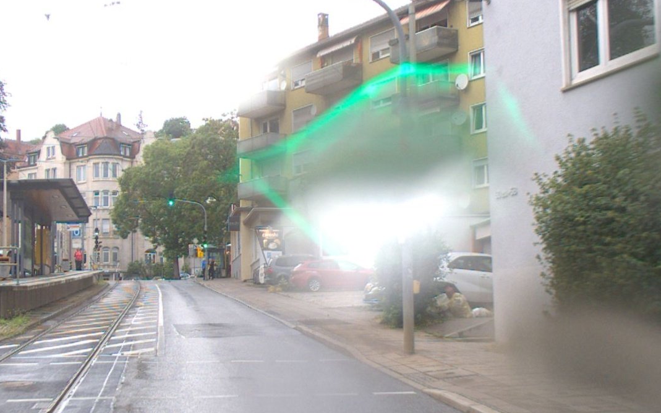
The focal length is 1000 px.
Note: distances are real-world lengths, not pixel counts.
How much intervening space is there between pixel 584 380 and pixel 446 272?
1267 centimetres

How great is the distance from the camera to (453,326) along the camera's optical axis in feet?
66.2

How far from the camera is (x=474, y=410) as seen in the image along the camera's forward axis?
10033 millimetres

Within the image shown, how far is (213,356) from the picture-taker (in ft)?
51.8

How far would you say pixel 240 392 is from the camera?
11.4 m

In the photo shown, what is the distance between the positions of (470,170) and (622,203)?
4254cm

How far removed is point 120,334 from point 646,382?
39.4ft

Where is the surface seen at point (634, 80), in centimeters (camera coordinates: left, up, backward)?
(-426, 168, -1438)

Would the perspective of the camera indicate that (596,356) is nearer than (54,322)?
Yes

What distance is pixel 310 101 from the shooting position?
6526 cm

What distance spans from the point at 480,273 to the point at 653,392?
14016 millimetres

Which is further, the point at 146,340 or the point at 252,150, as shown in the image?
the point at 252,150

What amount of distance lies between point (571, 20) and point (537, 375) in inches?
236

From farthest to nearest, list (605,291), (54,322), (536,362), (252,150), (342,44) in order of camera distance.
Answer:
1. (252,150)
2. (342,44)
3. (54,322)
4. (536,362)
5. (605,291)

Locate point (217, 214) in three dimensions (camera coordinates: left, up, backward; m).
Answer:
(9.00, -0.61, -79.34)

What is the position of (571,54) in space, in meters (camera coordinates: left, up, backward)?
(-3.68, 2.21, -15.71)

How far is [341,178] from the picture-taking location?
6186 cm

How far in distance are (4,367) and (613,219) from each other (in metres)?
8.66

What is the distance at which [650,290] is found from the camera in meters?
10.9

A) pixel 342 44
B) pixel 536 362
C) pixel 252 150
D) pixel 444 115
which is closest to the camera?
pixel 536 362

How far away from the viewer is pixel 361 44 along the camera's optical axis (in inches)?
2406

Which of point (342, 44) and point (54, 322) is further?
point (342, 44)

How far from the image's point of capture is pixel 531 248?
1646 cm
